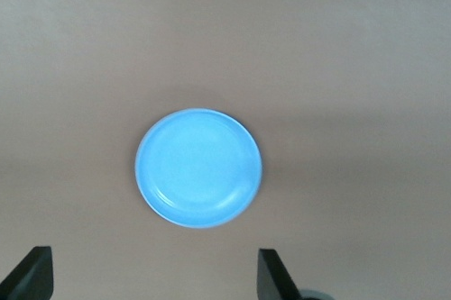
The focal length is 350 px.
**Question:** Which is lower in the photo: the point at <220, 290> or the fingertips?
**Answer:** The point at <220, 290>.

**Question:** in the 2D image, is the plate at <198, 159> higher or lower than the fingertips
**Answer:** Higher.

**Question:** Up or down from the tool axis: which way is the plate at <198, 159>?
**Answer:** Down.

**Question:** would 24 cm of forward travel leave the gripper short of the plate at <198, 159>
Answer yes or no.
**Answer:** Yes.

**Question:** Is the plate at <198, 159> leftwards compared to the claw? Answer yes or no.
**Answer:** No.

